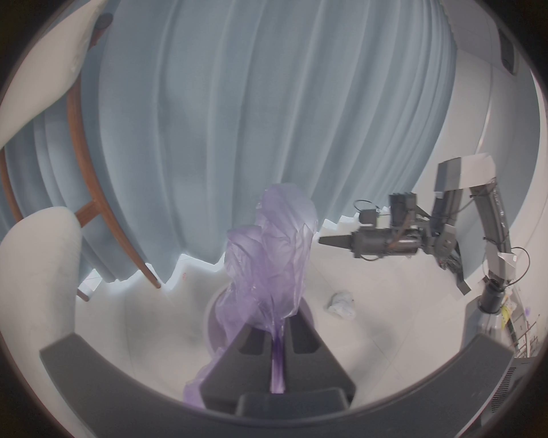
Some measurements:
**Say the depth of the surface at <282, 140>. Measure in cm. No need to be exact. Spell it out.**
Thirty-six centimetres

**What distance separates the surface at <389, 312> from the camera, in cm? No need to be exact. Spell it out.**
Fifty-one centimetres

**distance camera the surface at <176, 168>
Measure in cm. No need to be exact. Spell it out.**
Thirty-three centimetres

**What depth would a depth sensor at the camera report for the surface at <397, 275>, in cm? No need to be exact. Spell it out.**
Seventy centimetres

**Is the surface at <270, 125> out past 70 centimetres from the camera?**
No

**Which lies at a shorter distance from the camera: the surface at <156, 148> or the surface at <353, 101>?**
The surface at <156, 148>

